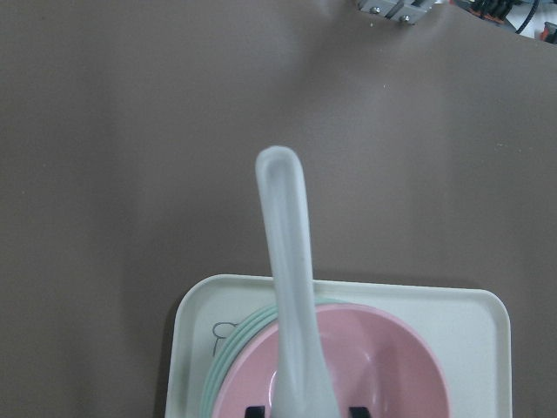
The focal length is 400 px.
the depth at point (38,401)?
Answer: About 26 cm.
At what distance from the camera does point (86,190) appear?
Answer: About 29 cm.
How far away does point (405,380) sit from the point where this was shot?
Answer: About 26 cm.
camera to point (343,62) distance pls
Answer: About 37 cm.
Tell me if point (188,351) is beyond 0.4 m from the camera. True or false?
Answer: False.
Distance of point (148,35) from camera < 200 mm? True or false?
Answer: False.
